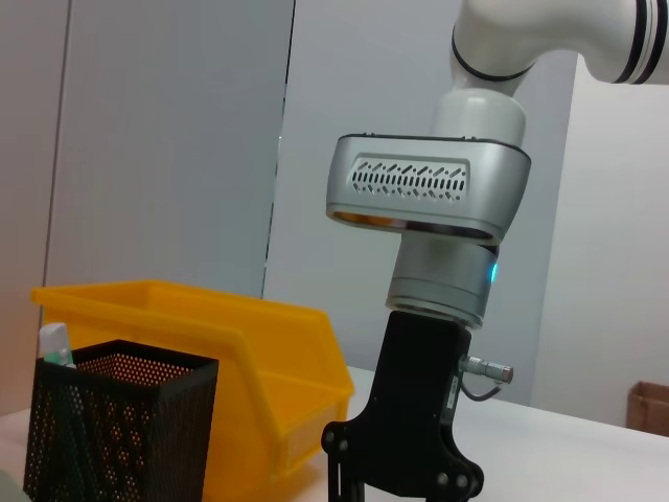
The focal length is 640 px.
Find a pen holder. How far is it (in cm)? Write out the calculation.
Pixel: (116, 429)
Endpoints: (30, 416), (209, 434)
Span in the image = sqrt((209 - 30)^2 + (434 - 416)^2) = 180 px
Physical span: about 9.7 cm
Distance from the camera = focal length * physical span / span in the image = 640 * 9.7 / 180 = 34.5 cm
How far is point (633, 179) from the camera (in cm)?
252.4
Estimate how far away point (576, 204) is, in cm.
259.4
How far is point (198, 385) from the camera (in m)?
0.355
